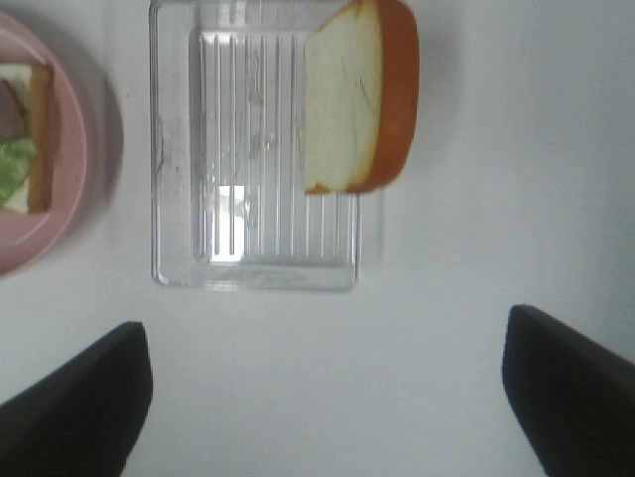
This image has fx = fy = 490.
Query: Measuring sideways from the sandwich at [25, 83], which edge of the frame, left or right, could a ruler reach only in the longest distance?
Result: right
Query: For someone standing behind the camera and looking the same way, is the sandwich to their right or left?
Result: left
